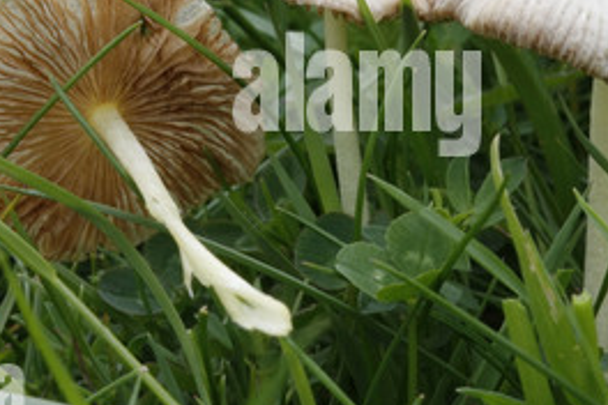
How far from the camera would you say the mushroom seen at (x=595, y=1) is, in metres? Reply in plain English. Relative to the camera, the mushroom seen at (x=595, y=1) sits at a depth of 0.273 m.
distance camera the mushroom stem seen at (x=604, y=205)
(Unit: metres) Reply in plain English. The camera is separated from the mushroom stem seen at (x=604, y=205) by 0.296 m.
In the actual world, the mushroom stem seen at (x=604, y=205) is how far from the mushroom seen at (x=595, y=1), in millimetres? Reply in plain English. The mushroom stem seen at (x=604, y=205) and the mushroom seen at (x=595, y=1) sit about 35 mm from each other.
